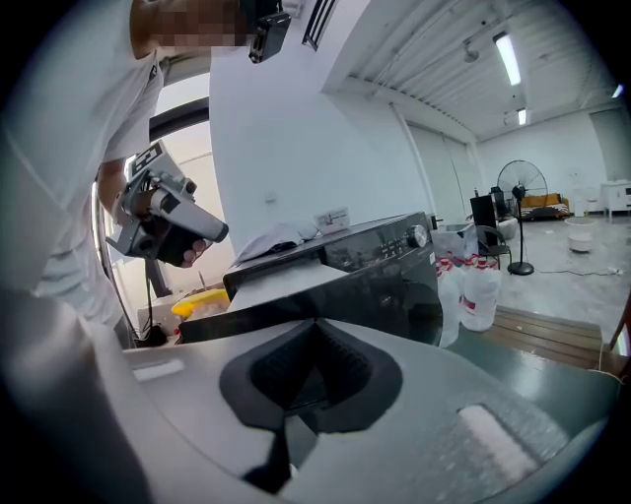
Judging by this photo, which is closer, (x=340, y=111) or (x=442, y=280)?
(x=442, y=280)

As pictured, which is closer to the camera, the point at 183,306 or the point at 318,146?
the point at 183,306

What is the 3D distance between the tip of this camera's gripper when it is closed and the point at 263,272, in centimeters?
18.8

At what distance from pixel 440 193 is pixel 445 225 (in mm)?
963

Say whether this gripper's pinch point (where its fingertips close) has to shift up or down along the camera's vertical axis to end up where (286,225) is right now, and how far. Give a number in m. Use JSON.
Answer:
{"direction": "up", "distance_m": 0.128}

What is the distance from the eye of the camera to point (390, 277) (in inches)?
5.13

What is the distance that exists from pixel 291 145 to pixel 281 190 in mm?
429

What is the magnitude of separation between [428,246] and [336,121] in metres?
1.53

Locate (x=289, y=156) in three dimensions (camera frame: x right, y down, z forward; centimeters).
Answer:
(-21.1, -76.3, 111.6)

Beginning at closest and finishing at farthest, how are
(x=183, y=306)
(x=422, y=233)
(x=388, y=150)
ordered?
(x=422, y=233) < (x=183, y=306) < (x=388, y=150)

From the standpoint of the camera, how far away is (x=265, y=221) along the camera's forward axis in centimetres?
108.3

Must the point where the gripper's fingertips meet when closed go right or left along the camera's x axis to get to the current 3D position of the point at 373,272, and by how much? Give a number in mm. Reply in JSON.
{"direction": "right", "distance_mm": 59}

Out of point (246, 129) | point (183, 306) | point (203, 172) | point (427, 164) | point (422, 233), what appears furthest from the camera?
point (427, 164)

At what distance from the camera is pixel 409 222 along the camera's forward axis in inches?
14.73

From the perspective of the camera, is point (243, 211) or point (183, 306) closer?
point (183, 306)

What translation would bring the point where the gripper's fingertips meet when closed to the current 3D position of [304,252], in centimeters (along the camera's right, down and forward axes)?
(-1.4, -4.4, 17.7)

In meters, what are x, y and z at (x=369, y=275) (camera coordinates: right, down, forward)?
(0.048, 0.024, 0.126)

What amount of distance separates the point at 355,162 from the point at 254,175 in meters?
0.92

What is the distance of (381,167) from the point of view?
138.9 cm

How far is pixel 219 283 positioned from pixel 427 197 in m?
2.61

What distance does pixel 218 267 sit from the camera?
1.29 metres

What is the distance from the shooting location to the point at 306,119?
1.15 meters

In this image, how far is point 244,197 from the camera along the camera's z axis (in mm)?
1030

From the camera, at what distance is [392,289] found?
131 millimetres

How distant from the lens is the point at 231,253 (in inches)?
51.73

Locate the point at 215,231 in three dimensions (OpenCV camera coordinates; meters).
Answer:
(-0.109, -0.018, 0.146)

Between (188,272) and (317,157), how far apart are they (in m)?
1.62
